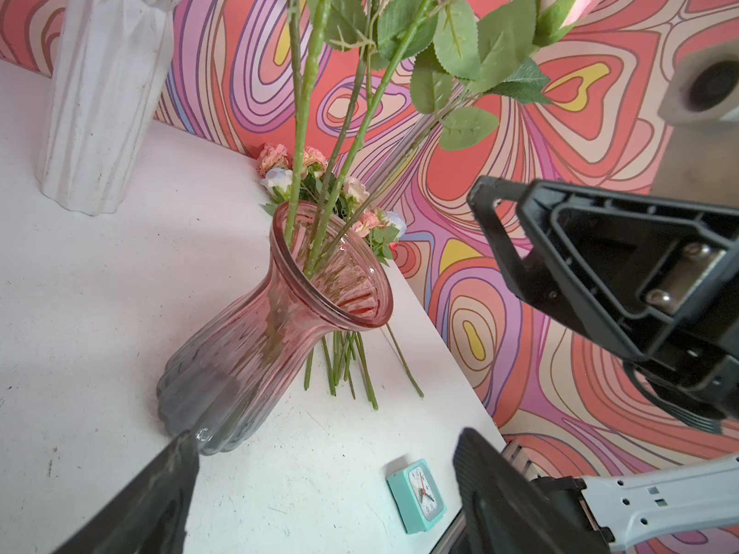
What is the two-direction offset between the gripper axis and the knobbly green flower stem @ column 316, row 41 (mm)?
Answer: Left 3 millimeters; up 111 millimeters.
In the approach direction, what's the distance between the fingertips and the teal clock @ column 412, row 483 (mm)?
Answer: 173 millimeters.
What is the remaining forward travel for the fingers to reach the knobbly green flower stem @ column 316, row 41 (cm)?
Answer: 10.1 centimeters.
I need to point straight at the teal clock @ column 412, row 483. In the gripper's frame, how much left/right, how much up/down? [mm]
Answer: Right 109 millimeters; down 307 millimeters.
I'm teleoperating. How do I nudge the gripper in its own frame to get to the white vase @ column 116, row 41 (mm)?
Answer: Left 167 millimeters; up 131 millimeters; forward 243 millimeters.
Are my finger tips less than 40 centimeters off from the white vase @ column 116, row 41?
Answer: Yes.
